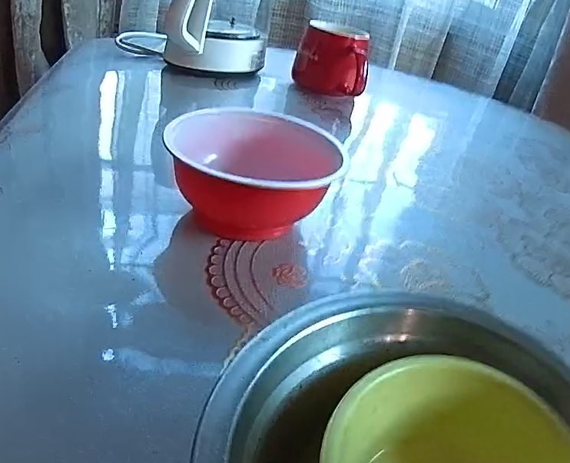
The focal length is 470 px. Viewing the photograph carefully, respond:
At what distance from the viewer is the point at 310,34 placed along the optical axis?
1.835ft

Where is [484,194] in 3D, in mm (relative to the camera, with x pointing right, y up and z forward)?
(198, 45, 447)

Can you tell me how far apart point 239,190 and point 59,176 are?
0.538ft

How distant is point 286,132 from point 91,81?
31.5 cm

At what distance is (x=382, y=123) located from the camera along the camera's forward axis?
1.811 ft

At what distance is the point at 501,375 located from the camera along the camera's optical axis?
0.557 ft

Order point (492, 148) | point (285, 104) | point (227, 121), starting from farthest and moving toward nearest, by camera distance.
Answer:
point (492, 148) → point (285, 104) → point (227, 121)

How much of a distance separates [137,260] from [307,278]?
3.89 inches

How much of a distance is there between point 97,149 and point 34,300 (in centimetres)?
18.4

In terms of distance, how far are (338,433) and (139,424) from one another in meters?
0.088

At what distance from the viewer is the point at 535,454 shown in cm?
15.7

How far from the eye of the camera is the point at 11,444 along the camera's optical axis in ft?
0.504

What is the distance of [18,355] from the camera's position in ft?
0.626

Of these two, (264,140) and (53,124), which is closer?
(264,140)

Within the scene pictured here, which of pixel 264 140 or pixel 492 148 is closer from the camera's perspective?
pixel 264 140

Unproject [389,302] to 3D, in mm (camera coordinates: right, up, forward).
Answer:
(42, -28, 184)

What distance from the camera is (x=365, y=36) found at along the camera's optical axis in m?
0.559

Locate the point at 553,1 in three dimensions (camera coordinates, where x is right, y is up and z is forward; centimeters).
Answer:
(63.7, 63.9, 96.0)

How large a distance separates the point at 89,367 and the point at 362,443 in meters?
0.125

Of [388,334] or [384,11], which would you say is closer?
[388,334]

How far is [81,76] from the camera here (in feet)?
1.753

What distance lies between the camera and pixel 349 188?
0.382 m

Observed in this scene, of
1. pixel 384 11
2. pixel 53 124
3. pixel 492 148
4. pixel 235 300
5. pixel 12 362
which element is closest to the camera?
pixel 12 362
